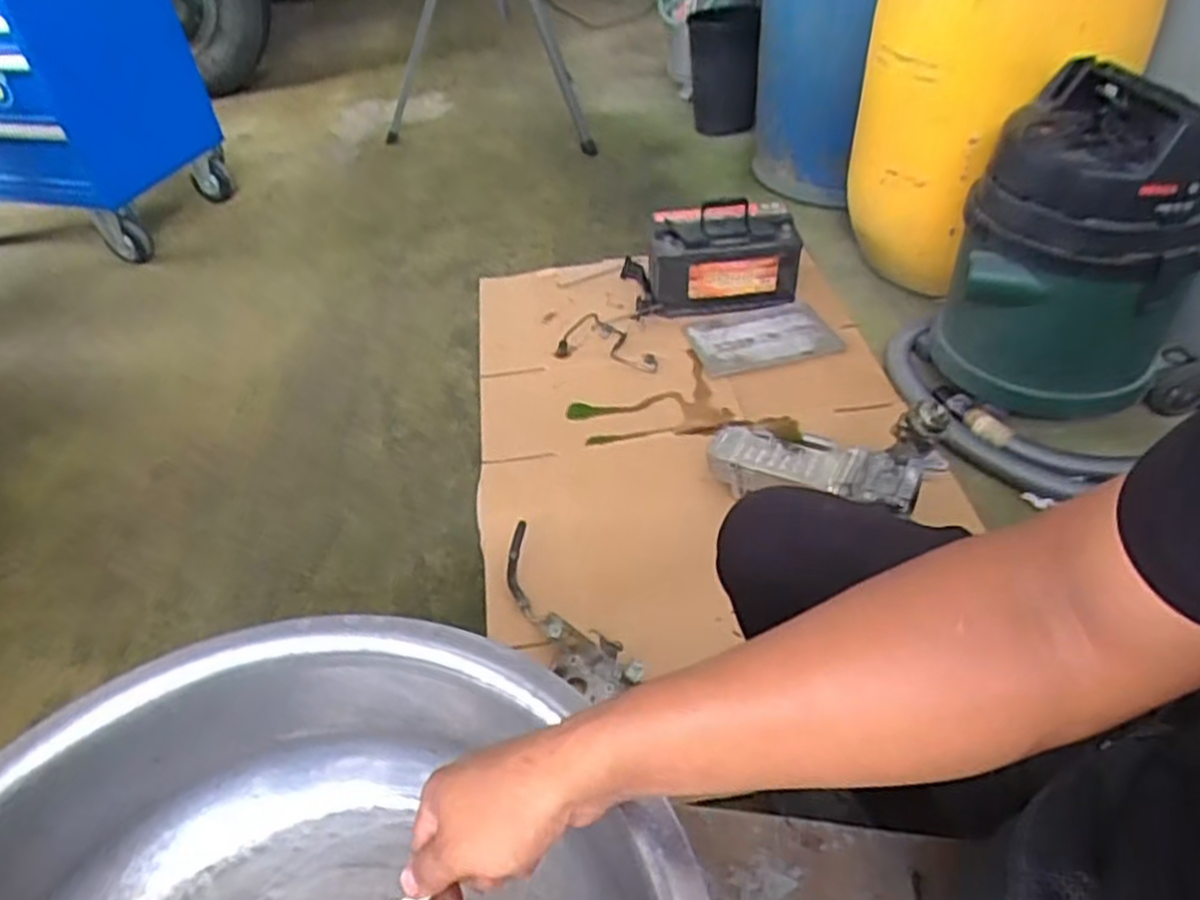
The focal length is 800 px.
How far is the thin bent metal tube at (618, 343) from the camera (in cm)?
166.5
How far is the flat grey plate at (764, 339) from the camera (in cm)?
166.8
